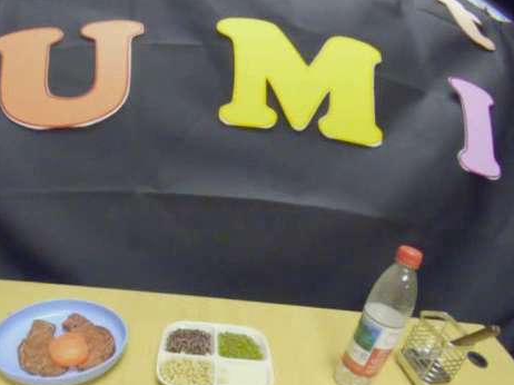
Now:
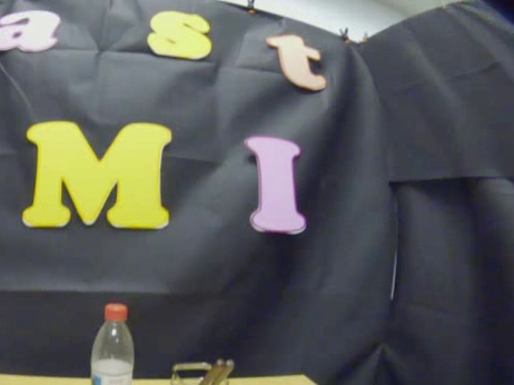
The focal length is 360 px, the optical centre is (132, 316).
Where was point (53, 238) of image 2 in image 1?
[255, 142]
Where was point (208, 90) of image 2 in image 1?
[400, 23]
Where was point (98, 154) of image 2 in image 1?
[306, 58]
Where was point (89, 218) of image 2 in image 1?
[299, 124]
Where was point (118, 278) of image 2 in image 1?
[330, 194]
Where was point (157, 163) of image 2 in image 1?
[369, 79]
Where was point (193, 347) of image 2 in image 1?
hidden
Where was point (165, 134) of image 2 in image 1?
[373, 52]
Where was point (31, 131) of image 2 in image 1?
[221, 24]
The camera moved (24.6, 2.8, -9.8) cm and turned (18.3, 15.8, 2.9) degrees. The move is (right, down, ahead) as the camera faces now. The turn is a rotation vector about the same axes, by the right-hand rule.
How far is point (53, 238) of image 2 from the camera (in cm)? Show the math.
In image 1: (255, 142)
Lens distortion: too large to triangulate
Depth by eye ≈ 83.3 cm
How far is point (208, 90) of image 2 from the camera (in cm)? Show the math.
In image 1: (400, 23)
Lens distortion: too large to triangulate
Depth by eye ≈ 79.4 cm
